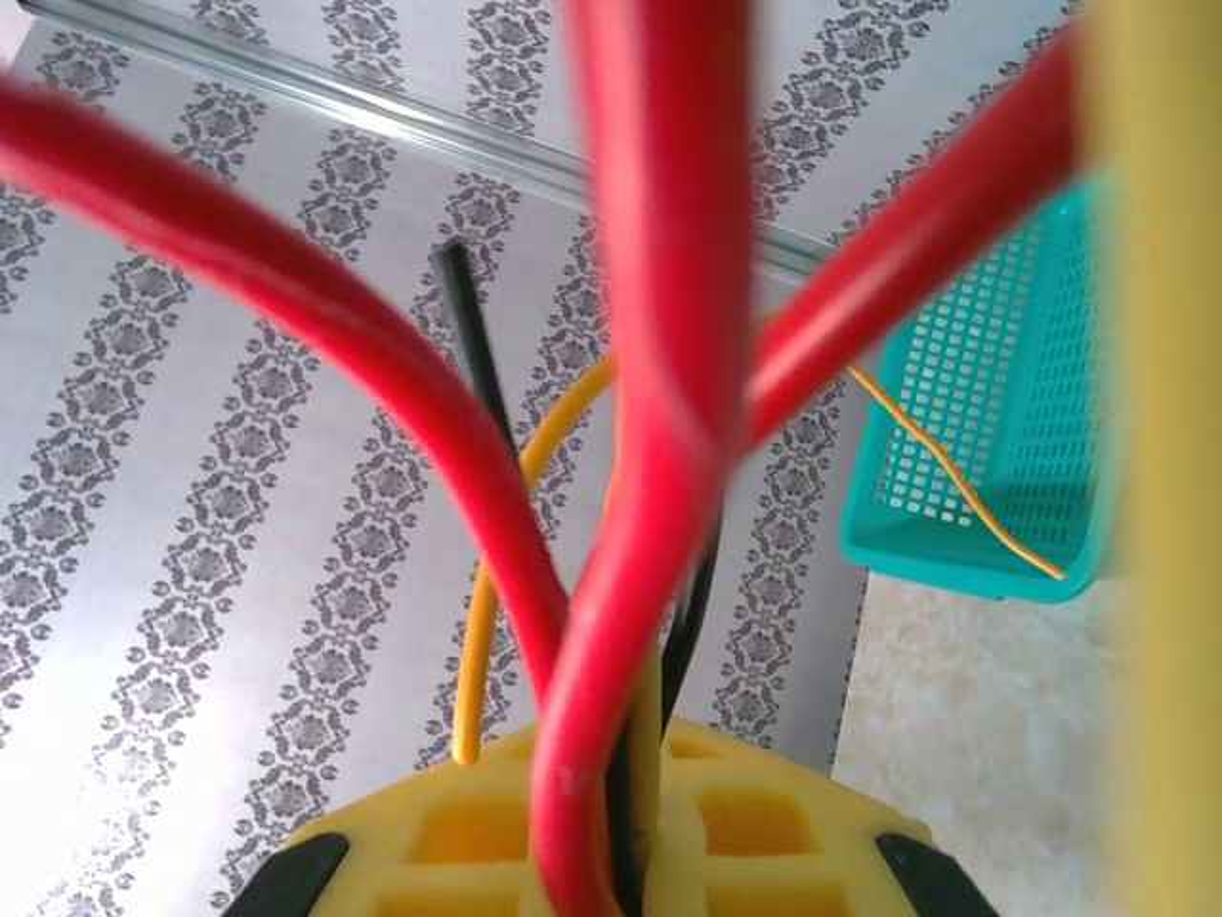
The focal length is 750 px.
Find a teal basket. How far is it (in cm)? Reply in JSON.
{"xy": [999, 367], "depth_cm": 59.0}
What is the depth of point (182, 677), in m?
0.663
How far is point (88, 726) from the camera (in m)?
0.642
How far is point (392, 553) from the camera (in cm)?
71.7
